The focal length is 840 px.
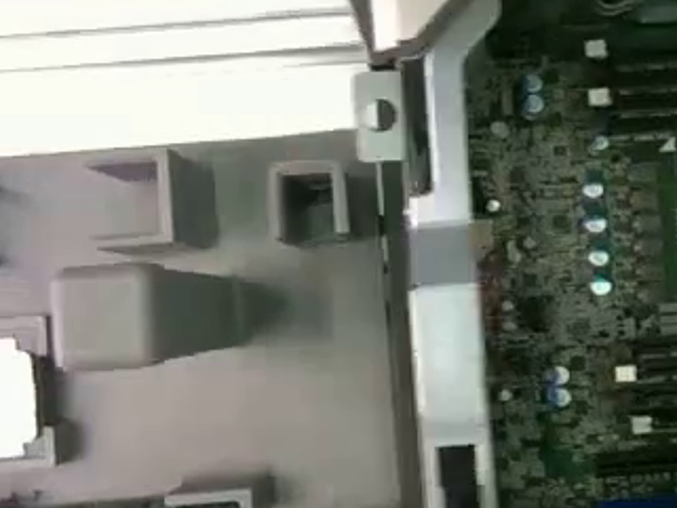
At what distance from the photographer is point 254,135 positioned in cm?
38.1

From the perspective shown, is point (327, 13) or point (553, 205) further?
point (327, 13)

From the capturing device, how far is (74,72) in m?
0.394

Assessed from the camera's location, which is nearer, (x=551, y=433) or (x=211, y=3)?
(x=551, y=433)

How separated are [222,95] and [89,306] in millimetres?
168

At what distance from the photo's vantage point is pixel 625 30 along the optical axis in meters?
0.353

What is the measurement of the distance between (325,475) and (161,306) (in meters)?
0.150

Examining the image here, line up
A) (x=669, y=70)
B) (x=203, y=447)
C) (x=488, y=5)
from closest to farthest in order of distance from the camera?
(x=488, y=5) → (x=669, y=70) → (x=203, y=447)

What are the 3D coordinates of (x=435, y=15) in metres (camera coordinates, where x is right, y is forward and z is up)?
(0.025, 0.215, 0.062)

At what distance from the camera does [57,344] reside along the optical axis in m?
0.243

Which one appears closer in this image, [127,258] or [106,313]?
[106,313]

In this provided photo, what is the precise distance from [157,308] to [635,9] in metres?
0.238

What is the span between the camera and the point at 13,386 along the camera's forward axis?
370 millimetres

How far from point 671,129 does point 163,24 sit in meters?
0.231

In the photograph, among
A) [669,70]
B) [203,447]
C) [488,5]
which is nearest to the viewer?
[488,5]

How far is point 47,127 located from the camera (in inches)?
15.51

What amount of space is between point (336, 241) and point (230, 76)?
88 mm

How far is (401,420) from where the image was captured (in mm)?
354

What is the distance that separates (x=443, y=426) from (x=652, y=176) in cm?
19.6

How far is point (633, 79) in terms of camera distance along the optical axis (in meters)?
0.351

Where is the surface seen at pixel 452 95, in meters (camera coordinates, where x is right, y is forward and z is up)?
(0.031, 0.224, 0.043)

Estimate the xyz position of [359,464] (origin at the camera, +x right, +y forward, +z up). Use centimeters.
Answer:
(1.0, 36.5, -9.2)

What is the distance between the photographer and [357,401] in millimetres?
367
